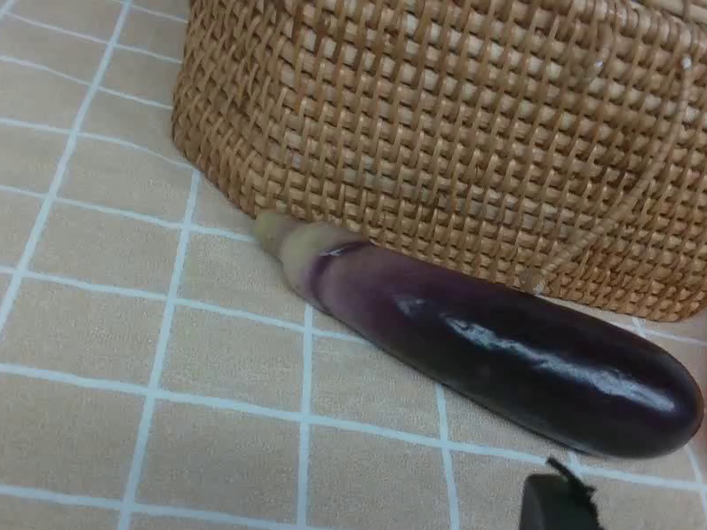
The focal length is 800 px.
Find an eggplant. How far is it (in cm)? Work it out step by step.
Pixel: (503, 356)
Opposite edges: (264, 249), (697, 431)
Apparent size = sqrt((697 - 264)^2 + (431 - 249)^2) = 470 px
Actual size ≈ 16.0 cm
Depth = focal length * actual size / apparent size = 800 * 16.0 / 470 = 27.2 cm
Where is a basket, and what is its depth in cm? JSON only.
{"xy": [475, 133], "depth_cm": 27.4}
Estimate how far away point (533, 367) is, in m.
0.252
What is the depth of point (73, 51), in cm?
35.0
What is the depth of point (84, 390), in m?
0.234
